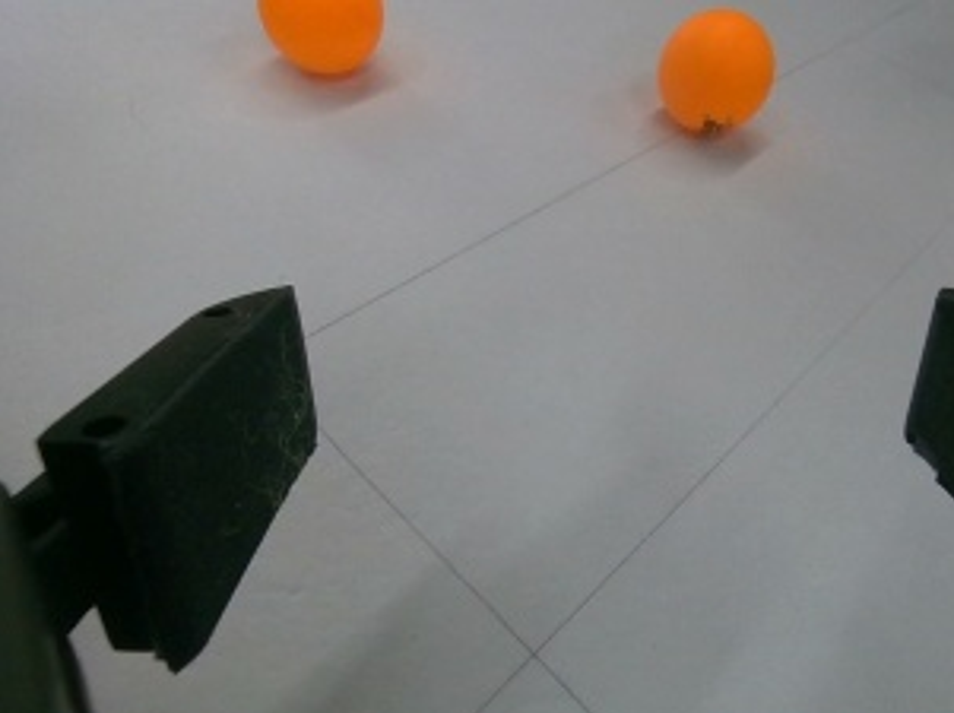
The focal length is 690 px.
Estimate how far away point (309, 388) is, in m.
0.095
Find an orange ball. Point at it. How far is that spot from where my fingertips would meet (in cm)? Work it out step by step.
Where the fingertips would meet: at (597, 350), depth ≈ 10.8 cm
Orange ball: at (717, 58), depth ≈ 22.4 cm
Forward = object depth - fingertip depth = 22.4 - 10.8 = 11.6 cm
Right of the fingertips ≈ 4.5 cm
Down from the fingertips ≈ -10.1 cm
Straight-line distance = √(forward² + right² + down²) = √(11.6² + 4.5² + (-10.1)²) = 16.0 cm
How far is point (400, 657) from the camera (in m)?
0.125
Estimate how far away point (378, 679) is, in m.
0.122
